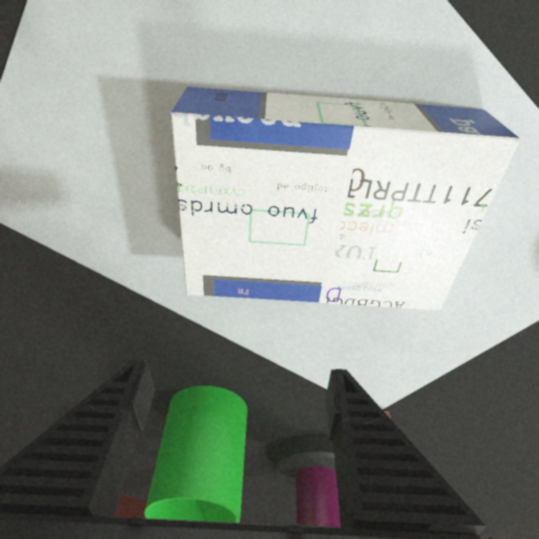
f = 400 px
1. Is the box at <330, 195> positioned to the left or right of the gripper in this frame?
right
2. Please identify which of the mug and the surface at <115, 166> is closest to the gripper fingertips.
the surface at <115, 166>
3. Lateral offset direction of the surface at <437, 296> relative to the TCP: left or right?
right
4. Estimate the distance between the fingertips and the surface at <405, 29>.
171 mm
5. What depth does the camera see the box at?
193 mm
